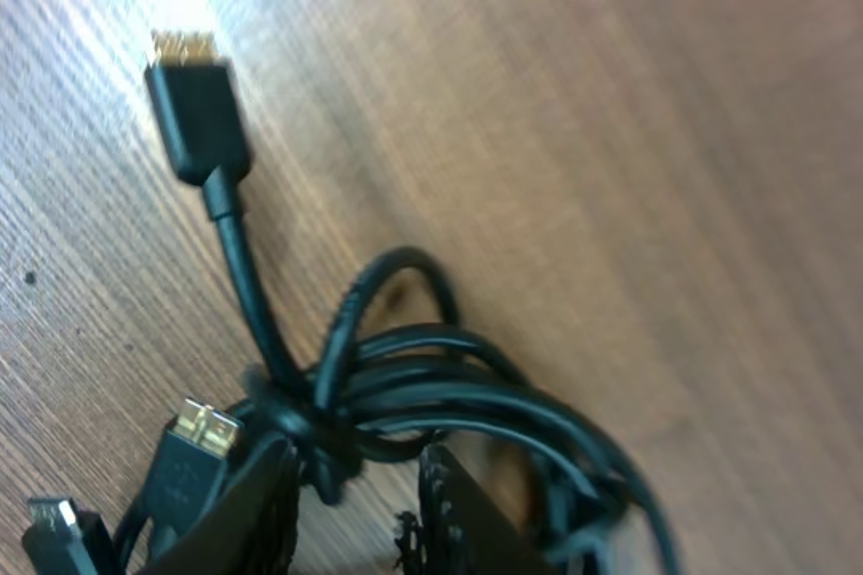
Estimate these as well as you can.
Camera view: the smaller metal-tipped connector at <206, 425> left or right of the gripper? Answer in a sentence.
With respect to the fingers, the smaller metal-tipped connector at <206, 425> is located on the left.
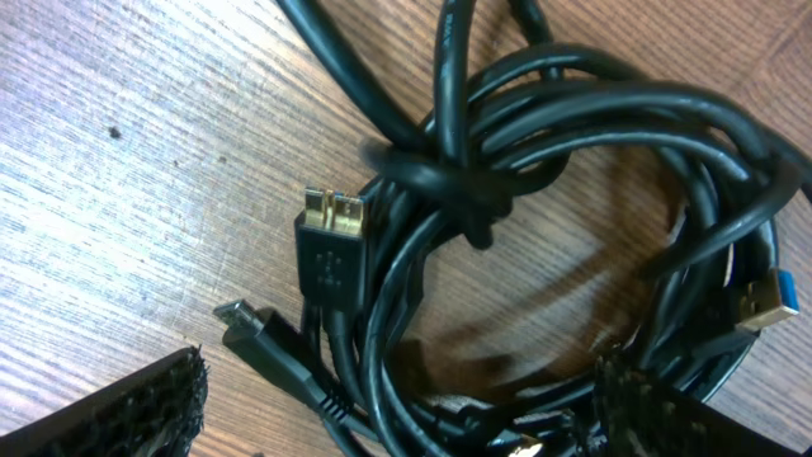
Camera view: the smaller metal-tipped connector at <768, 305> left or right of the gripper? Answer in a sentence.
With respect to the fingers, the smaller metal-tipped connector at <768, 305> is located on the right.
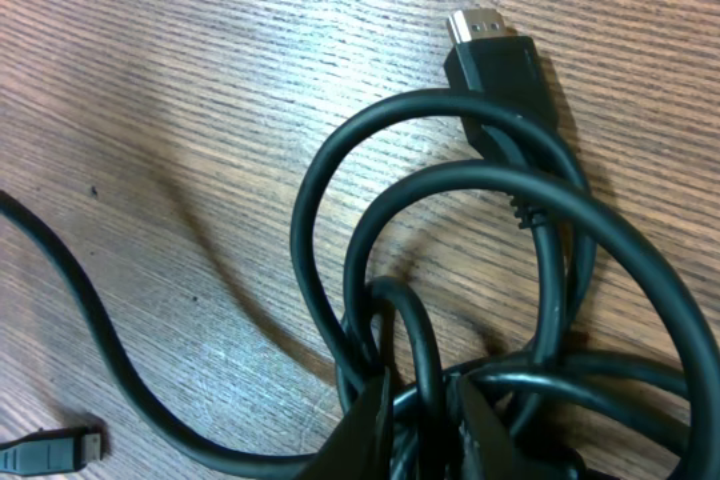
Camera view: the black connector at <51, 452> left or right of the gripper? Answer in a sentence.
With respect to the fingers, the black connector at <51, 452> is located on the left.
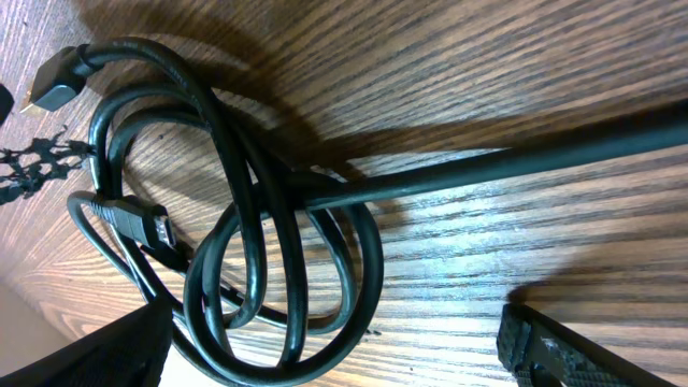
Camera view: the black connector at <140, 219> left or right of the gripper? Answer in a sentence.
With respect to the fingers, the black connector at <140, 219> is located on the left.
